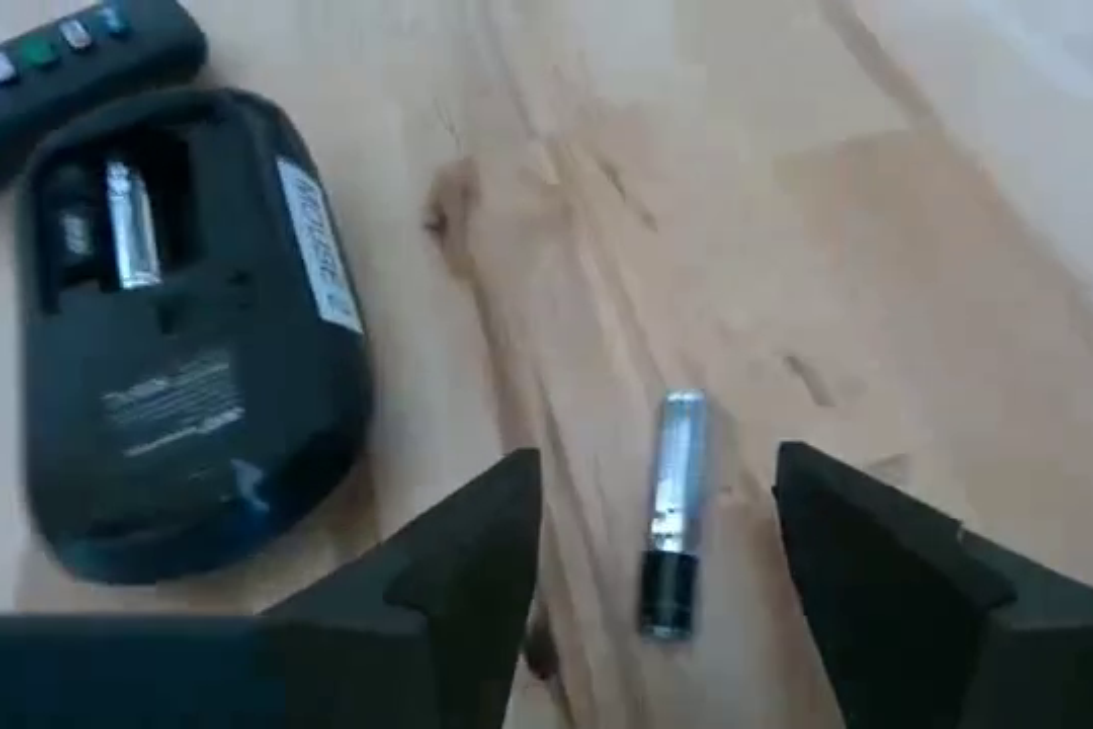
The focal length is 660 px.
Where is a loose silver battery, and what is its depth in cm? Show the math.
Position in the image: (673, 515)
Edges: (663, 640), (686, 390)
Size in the image = √((686 − 663)² + (640 − 390)²) = 251 px
Physical size ≈ 4.7 cm
Distance = focal length × physical size ÷ size in the image = 660 × 4.7 ÷ 251 = 12.4 cm
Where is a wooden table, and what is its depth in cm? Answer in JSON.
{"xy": [1015, 264], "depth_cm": 14.9}
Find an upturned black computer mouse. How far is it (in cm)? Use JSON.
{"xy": [175, 322], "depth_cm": 12.0}
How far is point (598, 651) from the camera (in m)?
0.113
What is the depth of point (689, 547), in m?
0.118
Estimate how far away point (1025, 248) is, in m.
0.151
